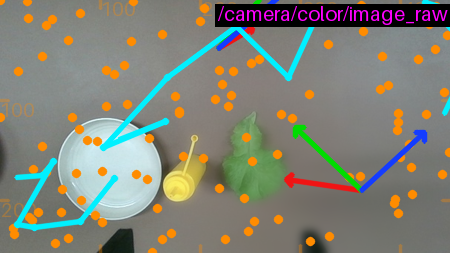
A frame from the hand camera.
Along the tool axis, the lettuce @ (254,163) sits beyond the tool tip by 37.7 cm.
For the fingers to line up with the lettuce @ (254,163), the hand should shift 4.4 cm to the right.
